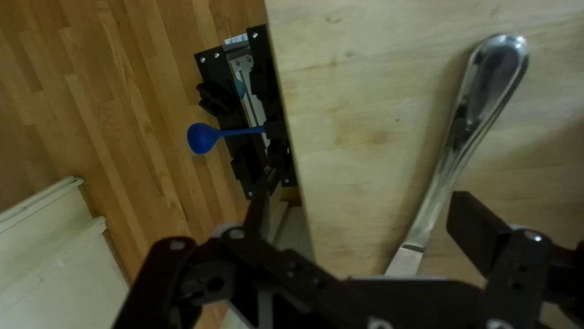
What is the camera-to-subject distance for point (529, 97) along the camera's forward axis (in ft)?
0.530

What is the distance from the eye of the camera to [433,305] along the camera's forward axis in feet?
0.280

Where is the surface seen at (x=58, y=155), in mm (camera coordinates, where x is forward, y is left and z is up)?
(1366, 966, 42)

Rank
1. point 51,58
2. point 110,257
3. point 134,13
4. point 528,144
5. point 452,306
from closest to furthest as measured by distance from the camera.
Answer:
point 452,306 < point 528,144 < point 134,13 < point 51,58 < point 110,257

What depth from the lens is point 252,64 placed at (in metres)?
0.871

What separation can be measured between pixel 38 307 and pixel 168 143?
76.9 centimetres

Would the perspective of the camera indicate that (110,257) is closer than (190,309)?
No

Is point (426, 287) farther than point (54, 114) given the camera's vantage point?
No

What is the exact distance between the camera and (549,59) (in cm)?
15.4

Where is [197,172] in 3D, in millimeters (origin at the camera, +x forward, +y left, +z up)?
(1271, 370, -27)

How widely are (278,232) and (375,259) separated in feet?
2.793

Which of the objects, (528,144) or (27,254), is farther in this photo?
(27,254)

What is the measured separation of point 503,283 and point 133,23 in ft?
4.173

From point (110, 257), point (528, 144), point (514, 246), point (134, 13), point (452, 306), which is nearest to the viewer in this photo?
point (452, 306)

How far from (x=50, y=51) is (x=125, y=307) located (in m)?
1.458

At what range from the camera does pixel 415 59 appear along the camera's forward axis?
16.4 cm

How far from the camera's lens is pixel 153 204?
136.6cm

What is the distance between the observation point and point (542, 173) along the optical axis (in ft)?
0.574

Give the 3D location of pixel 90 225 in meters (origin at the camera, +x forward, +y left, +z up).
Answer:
(1.406, 0.861, -0.248)

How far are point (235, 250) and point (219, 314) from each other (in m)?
1.649

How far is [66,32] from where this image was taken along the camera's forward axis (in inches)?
45.49

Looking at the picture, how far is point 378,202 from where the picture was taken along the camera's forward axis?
0.651ft

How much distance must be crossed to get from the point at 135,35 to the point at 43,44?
37.2 centimetres
